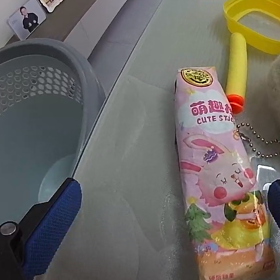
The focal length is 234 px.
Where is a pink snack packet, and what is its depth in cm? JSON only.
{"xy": [219, 176], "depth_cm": 10.4}
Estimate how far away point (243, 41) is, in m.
0.164
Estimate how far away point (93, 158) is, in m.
0.134
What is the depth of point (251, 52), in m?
0.175
